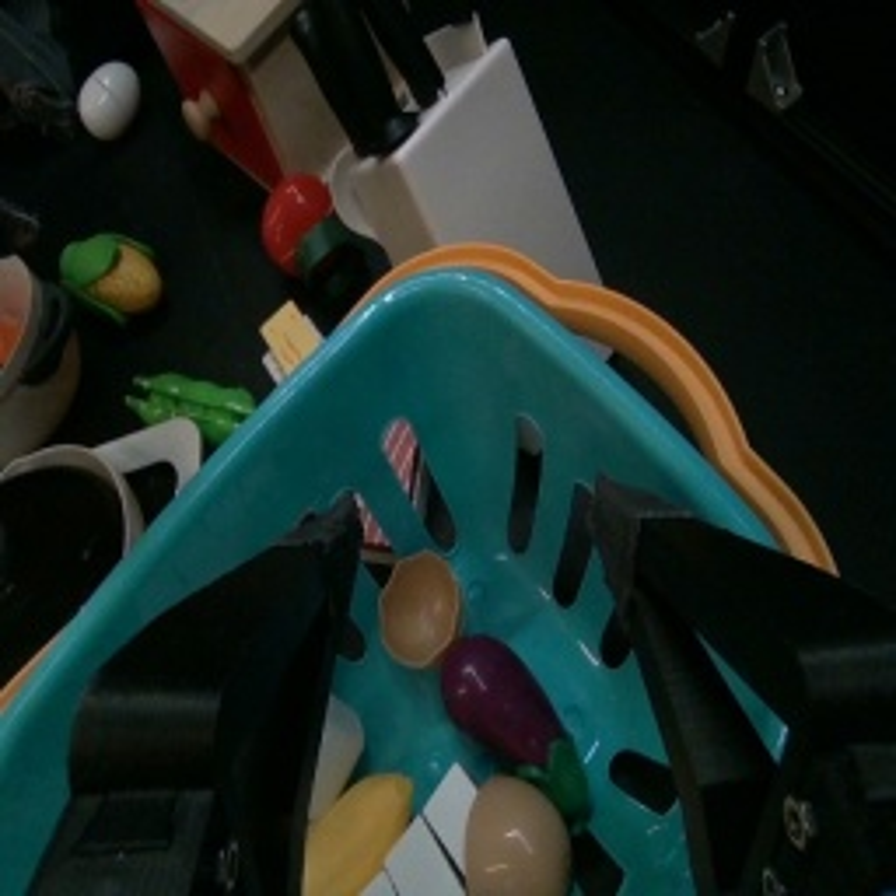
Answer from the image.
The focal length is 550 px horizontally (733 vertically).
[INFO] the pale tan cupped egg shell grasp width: 4.1cm
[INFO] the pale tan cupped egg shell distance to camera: 27.3cm
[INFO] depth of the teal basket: 18.7cm
